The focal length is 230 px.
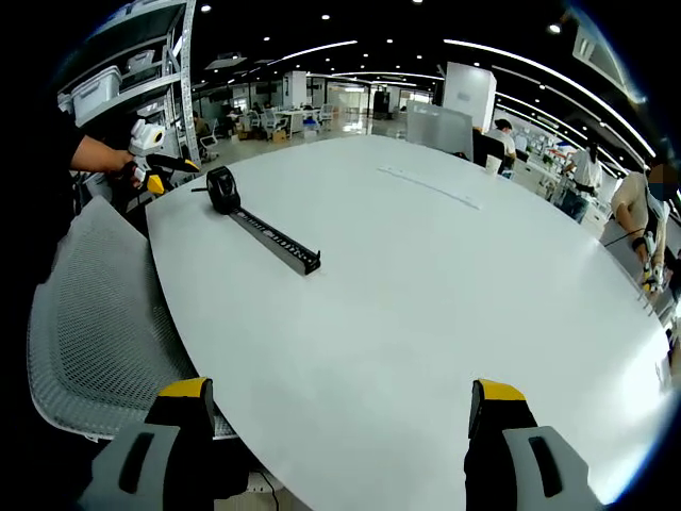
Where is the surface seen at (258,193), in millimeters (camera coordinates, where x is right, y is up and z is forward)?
(-174, 156, 415)

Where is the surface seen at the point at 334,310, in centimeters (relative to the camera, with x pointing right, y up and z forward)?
(-0.9, -4.0, 22.4)

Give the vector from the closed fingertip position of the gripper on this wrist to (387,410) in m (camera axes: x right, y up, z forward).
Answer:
(0.031, -0.050, 0.028)

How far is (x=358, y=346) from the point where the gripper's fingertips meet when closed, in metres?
0.071

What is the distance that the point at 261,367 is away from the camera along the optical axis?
17.6 cm

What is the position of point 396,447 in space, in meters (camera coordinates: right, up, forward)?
(0.040, -0.135, 0.130)

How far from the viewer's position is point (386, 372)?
0.585ft

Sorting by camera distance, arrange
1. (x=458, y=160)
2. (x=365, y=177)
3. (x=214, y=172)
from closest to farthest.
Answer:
(x=214, y=172) < (x=365, y=177) < (x=458, y=160)

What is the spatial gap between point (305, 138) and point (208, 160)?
1856mm

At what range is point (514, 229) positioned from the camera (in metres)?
0.357

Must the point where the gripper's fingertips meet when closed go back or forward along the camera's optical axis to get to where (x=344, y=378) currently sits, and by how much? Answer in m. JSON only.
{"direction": "forward", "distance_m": 0.048}

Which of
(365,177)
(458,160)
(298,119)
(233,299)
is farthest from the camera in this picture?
(298,119)

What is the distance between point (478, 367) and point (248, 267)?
11.07 inches

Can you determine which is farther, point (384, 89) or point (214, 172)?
point (384, 89)

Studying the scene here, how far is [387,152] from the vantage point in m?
0.641

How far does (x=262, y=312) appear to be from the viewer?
0.218 meters

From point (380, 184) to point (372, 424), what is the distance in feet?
1.407

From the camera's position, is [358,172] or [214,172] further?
[358,172]

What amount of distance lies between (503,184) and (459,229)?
449 mm

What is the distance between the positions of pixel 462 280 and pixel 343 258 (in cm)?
15.4

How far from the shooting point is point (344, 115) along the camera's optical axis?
432.5 centimetres

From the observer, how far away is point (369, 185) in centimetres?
43.9

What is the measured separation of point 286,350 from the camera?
0.190m

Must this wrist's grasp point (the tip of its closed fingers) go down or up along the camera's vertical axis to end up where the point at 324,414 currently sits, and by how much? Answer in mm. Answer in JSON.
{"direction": "down", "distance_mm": 51}

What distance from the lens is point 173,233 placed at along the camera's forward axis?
32.1cm

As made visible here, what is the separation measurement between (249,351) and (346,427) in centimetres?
10.8

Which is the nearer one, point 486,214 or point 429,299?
point 429,299
